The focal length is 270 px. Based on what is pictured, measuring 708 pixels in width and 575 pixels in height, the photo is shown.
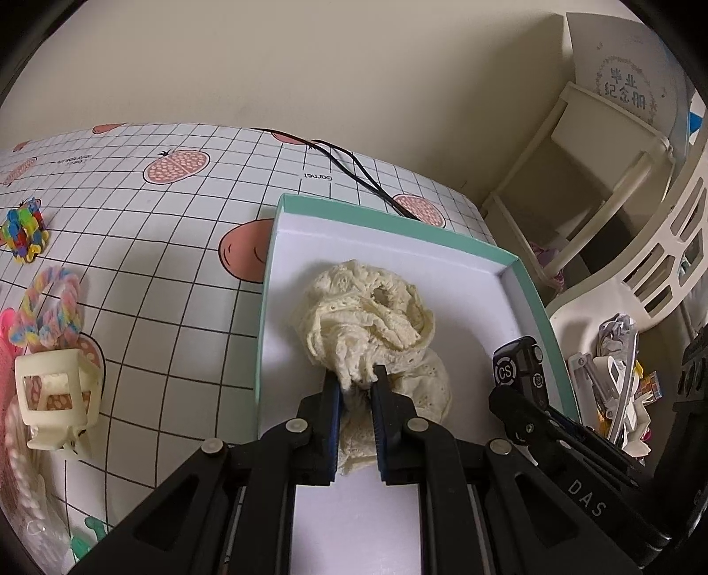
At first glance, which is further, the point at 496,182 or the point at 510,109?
the point at 496,182

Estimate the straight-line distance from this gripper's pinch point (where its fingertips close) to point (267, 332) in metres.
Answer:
0.050

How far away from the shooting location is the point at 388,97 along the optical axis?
303 millimetres

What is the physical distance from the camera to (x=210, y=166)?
8.17 inches

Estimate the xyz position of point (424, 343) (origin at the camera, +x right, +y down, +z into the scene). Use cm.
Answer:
(3.4, 1.9, 12.5)

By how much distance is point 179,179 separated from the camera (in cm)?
18.6

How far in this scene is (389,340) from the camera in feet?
0.383

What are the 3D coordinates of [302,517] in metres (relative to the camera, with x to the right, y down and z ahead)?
(-0.023, 0.097, 0.094)

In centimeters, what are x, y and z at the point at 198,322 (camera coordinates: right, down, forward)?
(-8.4, 1.0, 13.2)

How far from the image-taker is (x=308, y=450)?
7.2 centimetres

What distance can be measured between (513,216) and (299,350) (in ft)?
1.635

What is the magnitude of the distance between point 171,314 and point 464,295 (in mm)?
214

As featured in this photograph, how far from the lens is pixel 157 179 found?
17.8 centimetres

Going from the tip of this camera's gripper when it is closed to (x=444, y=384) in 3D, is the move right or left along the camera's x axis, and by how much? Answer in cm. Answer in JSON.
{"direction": "right", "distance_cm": 4.5}

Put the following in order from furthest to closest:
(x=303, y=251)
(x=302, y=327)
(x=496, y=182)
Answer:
(x=496, y=182) > (x=303, y=251) > (x=302, y=327)

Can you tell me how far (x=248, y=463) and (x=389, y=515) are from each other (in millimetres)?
88

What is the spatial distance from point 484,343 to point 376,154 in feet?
1.088

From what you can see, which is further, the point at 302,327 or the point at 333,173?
the point at 333,173

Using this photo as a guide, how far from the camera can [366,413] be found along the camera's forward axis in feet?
0.361

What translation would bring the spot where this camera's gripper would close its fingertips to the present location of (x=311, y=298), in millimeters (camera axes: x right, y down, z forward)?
(-20, -37, 2)

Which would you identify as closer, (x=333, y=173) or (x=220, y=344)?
(x=220, y=344)

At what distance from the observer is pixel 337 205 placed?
17.4 cm

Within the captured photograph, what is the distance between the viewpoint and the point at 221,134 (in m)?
0.245

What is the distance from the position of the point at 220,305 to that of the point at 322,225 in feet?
0.291

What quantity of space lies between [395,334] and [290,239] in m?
0.104

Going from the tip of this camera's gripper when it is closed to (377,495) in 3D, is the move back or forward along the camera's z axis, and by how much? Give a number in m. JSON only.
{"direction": "back", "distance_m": 0.020}

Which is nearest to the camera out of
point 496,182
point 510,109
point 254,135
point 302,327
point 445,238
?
point 302,327
